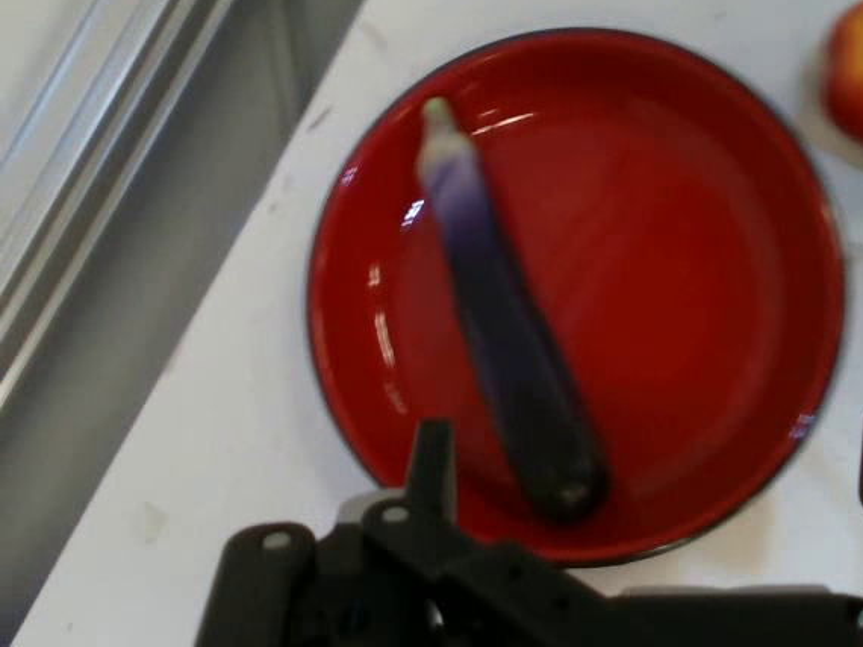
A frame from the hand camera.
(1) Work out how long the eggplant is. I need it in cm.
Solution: around 20 cm
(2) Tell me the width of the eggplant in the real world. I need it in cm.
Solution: around 4 cm
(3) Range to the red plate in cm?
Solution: around 42 cm
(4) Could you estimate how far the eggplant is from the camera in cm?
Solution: around 41 cm
